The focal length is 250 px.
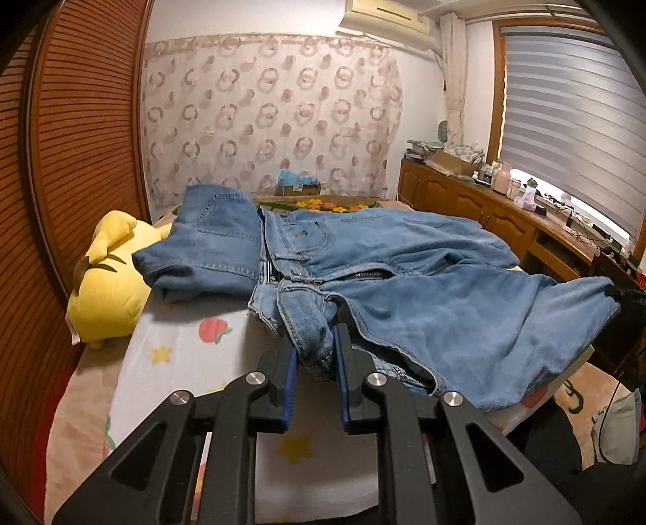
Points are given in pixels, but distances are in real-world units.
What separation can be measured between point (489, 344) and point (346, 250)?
0.246m

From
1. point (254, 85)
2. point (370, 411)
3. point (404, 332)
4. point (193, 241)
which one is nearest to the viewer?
point (370, 411)

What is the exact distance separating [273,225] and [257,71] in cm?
188.4

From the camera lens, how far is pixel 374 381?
73 mm

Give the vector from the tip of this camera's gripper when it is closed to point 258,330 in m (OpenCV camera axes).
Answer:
(-0.060, 0.025, 0.117)

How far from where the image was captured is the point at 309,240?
1.331ft

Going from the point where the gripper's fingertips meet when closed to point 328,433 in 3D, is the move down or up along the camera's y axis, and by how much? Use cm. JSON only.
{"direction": "down", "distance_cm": 8.7}

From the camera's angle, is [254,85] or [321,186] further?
[321,186]

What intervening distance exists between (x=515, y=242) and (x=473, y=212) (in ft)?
1.346

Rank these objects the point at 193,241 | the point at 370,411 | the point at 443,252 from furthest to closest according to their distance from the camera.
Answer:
the point at 443,252, the point at 193,241, the point at 370,411

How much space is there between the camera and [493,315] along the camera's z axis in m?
0.274

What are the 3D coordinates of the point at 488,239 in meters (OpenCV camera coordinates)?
(0.389, -0.074, 0.466)

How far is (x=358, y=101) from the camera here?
5.798 feet

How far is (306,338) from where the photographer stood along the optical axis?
0.107m

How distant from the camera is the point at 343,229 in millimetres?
451

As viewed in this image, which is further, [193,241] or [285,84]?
[285,84]

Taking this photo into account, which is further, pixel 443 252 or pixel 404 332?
pixel 443 252

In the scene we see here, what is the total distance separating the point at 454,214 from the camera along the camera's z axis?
164.2cm

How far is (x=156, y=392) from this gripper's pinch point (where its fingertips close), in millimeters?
161

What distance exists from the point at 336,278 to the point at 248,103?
1.960 meters

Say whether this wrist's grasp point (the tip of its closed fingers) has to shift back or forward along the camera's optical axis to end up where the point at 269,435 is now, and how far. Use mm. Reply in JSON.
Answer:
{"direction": "forward", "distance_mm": 26}

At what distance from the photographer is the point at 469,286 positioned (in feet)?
1.056

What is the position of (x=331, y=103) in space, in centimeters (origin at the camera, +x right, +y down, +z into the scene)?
(12.6, -141.9, 175.5)

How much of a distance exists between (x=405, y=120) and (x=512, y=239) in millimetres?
1514

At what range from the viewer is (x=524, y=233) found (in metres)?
1.063

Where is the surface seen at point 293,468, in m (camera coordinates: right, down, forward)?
(-0.016, 0.139, 0.137)

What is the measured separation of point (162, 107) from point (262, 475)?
2.285 m
